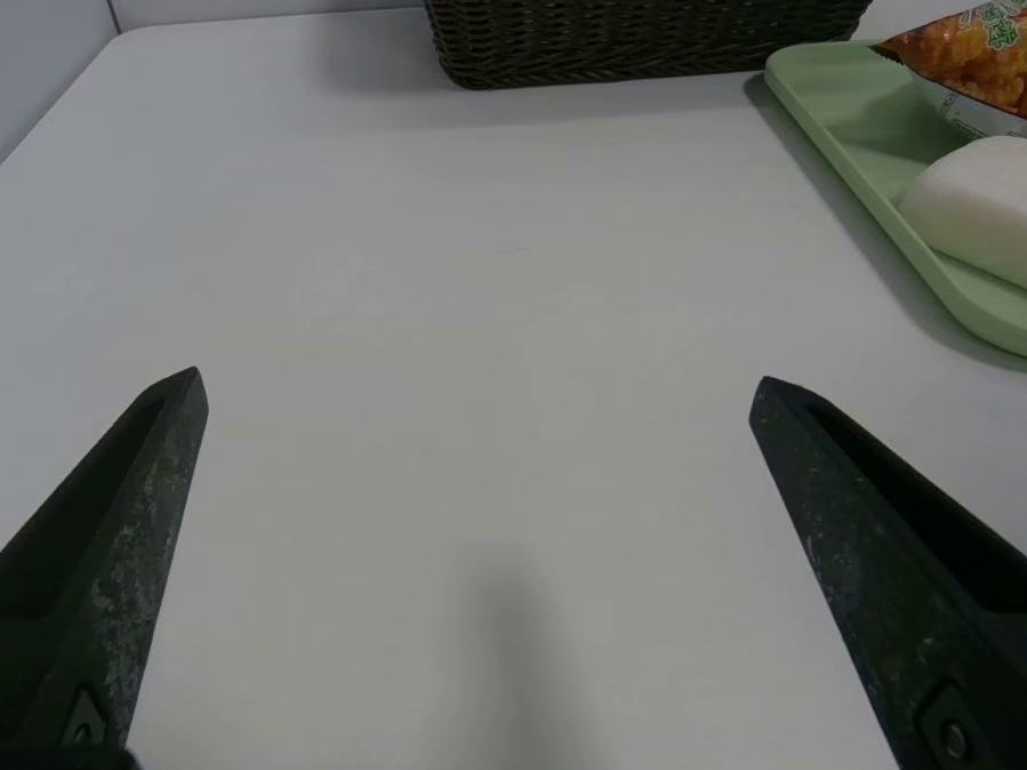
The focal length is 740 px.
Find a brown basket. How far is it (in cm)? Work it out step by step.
Pixel: (508, 41)
Edges: (435, 44), (793, 44)
Apparent size = 793 − 435 = 358 px
Physical size ≈ 20.0 cm
Distance = focal length × physical size ÷ apparent size = 740 × 20.0 ÷ 358 = 41.3 cm
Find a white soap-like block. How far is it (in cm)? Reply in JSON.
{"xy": [1021, 207], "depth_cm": 25.5}
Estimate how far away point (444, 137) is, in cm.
38.5
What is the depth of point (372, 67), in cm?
46.4
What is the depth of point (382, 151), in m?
0.380
